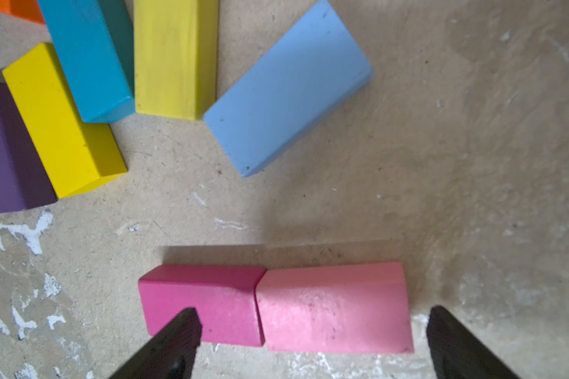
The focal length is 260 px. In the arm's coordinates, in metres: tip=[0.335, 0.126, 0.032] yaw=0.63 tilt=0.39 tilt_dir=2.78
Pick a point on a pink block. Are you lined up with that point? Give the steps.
Pink block: at (336, 307)
Where the gripper would land: (316, 309)
Gap right in the picture ≈ 0.009 m
Gap up in the picture ≈ 0.002 m
Picture right, in the arm's axes = (cos(yaw), sin(yaw)) = (cos(0.63), sin(0.63)) = (0.808, 0.589)
Picture up, in the arm's axes = (-sin(yaw), cos(yaw)) = (-0.589, 0.808)
Move = gap right · picture right + gap up · picture up = 0.009 · (0.808, 0.589) + 0.002 · (-0.589, 0.808) = (0.006, 0.007) m
Goal = tip + move = (0.335, 0.126) + (0.006, 0.007) = (0.341, 0.133) m
Distance to move = √(0.006² + 0.007²) = 0.009 m
Lined up (within 0.02 m)? 0.009 < 0.02, so yes
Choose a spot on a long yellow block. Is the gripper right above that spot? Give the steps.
Long yellow block: at (175, 31)
Where the gripper would land: (316, 309)
Gap right in the picture ≈ -0.055 m
Gap up in the picture ≈ 0.101 m
Picture right, in the arm's axes = (cos(yaw), sin(yaw)) = (cos(0.63), sin(0.63)) = (0.808, 0.589)
Picture up, in the arm's axes = (-sin(yaw), cos(yaw)) = (-0.589, 0.808)
Move = gap right · picture right + gap up · picture up = -0.055 · (0.808, 0.589) + 0.101 · (-0.589, 0.808) = (-0.104, 0.049) m
Goal = tip + move = (0.335, 0.126) + (-0.104, 0.049) = (0.231, 0.175) m
Distance to move = √((-0.104)² + 0.049²) = 0.115 m
Lined up (within 0.02 m)? 0.115 ≥ 0.02, so no
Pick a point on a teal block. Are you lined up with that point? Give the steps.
Teal block: at (83, 35)
Where the gripper would land: (316, 309)
Gap right in the picture ≈ -0.098 m
Gap up in the picture ≈ 0.101 m
Picture right, in the arm's axes = (cos(yaw), sin(yaw)) = (cos(0.63), sin(0.63)) = (0.808, 0.589)
Picture up, in the arm's axes = (-sin(yaw), cos(yaw)) = (-0.589, 0.808)
Move = gap right · picture right + gap up · picture up = -0.098 · (0.808, 0.589) + 0.101 · (-0.589, 0.808) = (-0.139, 0.024) m
Goal = tip + move = (0.335, 0.126) + (-0.139, 0.024) = (0.196, 0.150) m
Distance to move = √((-0.139)² + 0.024²) = 0.141 m
Lined up (within 0.02 m)? 0.141 ≥ 0.02, so no
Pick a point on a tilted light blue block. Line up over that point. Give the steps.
Tilted light blue block: at (286, 86)
Where the gripper would land: (316, 309)
Gap right in the picture ≈ -0.011 m
Gap up in the picture ≈ 0.080 m
Picture right, in the arm's axes = (cos(yaw), sin(yaw)) = (cos(0.63), sin(0.63)) = (0.808, 0.589)
Picture up, in the arm's axes = (-sin(yaw), cos(yaw)) = (-0.589, 0.808)
Move = gap right · picture right + gap up · picture up = -0.011 · (0.808, 0.589) + 0.080 · (-0.589, 0.808) = (-0.056, 0.058) m
Goal = tip + move = (0.335, 0.126) + (-0.056, 0.058) = (0.279, 0.184) m
Distance to move = √((-0.056)² + 0.058²) = 0.081 m
Lined up before the move (within 0.02 m)? 0.081 ≥ 0.02, so no
